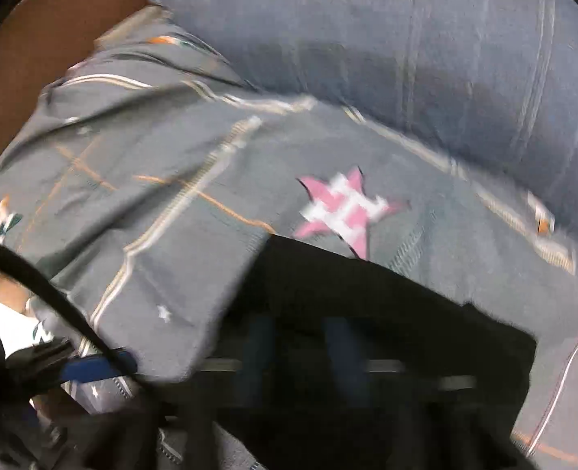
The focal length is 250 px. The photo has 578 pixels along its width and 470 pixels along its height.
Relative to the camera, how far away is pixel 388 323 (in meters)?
0.140

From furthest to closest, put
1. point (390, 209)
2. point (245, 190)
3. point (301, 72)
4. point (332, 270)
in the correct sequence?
point (301, 72), point (245, 190), point (390, 209), point (332, 270)

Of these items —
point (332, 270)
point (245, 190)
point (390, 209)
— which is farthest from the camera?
point (245, 190)

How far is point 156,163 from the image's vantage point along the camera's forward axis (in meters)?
0.248

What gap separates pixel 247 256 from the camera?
19.4 cm

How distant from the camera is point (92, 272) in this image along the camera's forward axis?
0.211 metres

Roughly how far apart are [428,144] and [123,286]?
0.369 metres

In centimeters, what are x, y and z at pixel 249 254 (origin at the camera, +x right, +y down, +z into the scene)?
(-3.1, 1.5, 19.4)

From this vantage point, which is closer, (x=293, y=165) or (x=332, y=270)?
(x=332, y=270)

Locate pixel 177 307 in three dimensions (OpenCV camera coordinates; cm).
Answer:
(-9.1, 5.7, 18.1)

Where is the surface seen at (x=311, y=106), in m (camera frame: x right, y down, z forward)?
(0.027, -0.162, 0.283)

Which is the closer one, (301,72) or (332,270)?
(332,270)

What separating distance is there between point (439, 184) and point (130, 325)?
32.2cm

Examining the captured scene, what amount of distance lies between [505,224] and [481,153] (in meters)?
0.112

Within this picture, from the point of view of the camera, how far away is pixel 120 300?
19.2cm

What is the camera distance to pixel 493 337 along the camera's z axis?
0.395 ft

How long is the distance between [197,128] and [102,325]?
0.248m

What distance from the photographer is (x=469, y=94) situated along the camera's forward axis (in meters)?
0.196

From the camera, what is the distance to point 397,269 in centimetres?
17.0

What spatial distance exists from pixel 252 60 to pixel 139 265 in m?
0.339

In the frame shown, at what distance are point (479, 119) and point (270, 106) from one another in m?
0.264

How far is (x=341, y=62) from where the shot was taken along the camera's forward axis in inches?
10.37
